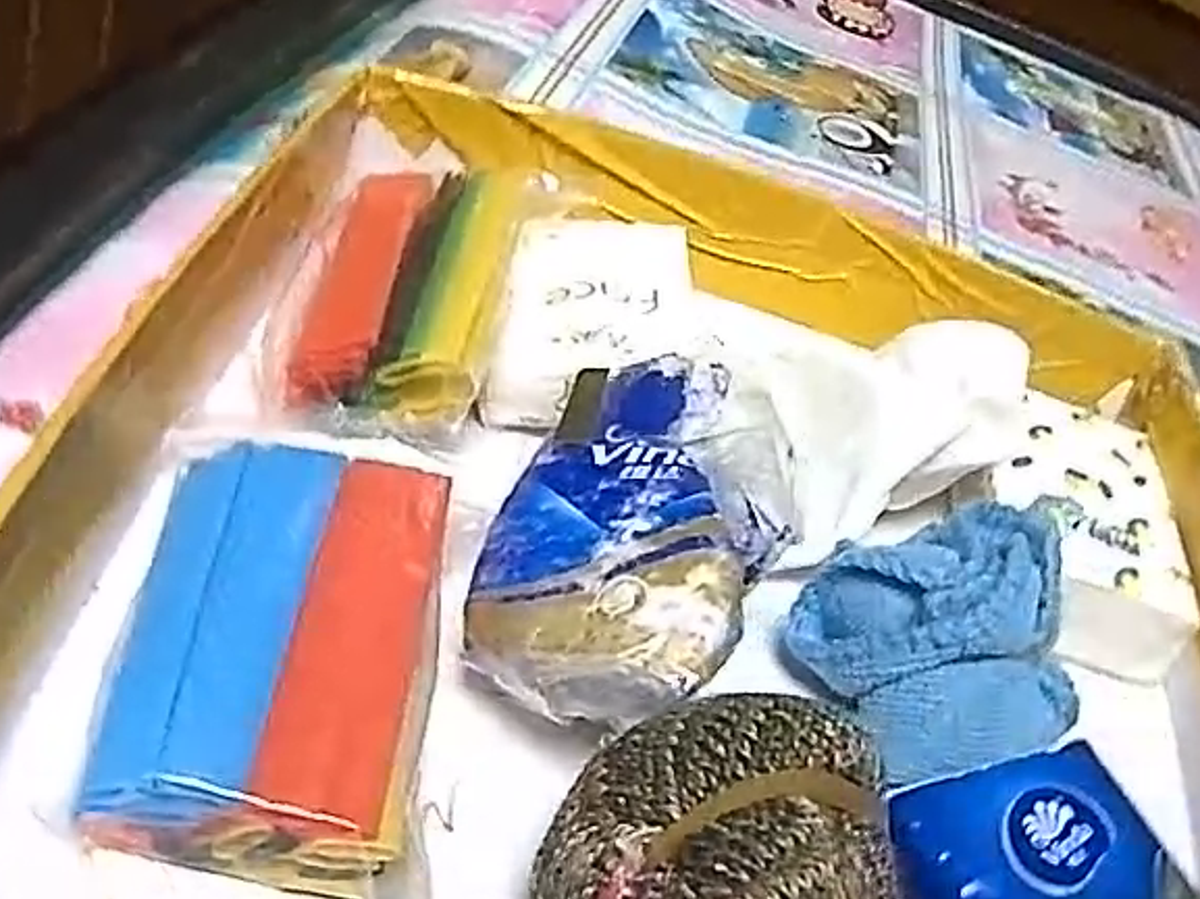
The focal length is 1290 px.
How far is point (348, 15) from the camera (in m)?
0.402
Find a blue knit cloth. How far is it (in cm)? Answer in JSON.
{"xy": [924, 633], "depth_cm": 22.6}
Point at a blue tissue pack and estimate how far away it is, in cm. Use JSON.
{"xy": [1028, 868], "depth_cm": 20.2}
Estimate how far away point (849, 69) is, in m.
0.532
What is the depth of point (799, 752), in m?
0.181
